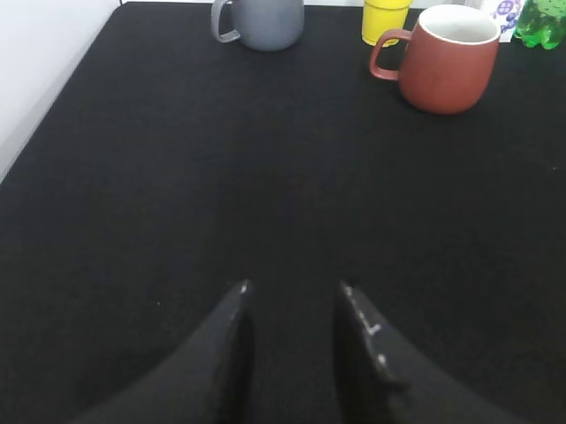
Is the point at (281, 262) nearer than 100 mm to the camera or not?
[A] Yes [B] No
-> B
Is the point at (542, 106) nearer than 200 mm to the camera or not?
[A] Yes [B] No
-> B
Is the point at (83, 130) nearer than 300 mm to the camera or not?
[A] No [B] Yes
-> A
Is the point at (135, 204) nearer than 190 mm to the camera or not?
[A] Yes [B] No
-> B
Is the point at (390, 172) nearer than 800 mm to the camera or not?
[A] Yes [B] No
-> A
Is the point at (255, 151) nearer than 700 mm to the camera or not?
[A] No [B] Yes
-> B
